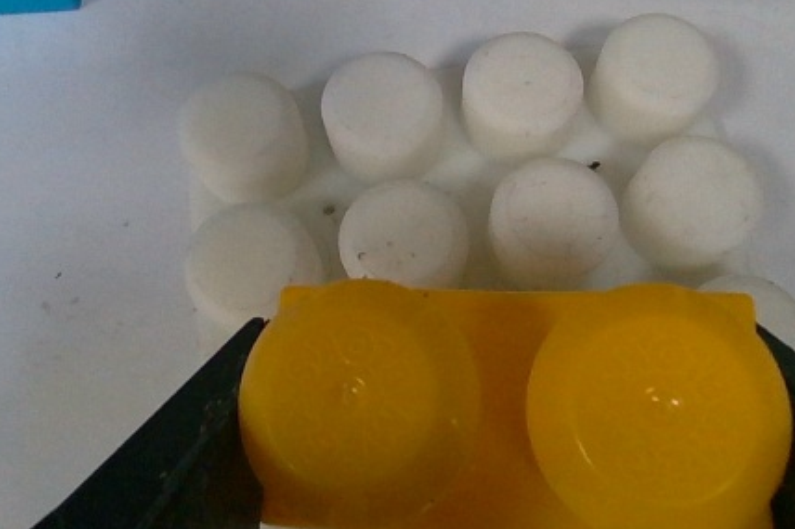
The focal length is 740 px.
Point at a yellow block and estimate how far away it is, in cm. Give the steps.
Position in the image: (621, 416)
Opposite edges: (240, 400), (789, 422)
Size in the image = sqrt((789 - 240)**2 + (422 - 400)**2) = 549 px
Physical size ~ 5.6 cm
Depth = focal length * physical size / size in the image = 740 * 5.6 / 549 = 7.5 cm
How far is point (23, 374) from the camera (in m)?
0.161
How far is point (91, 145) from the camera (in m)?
0.182
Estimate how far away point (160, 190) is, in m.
0.178
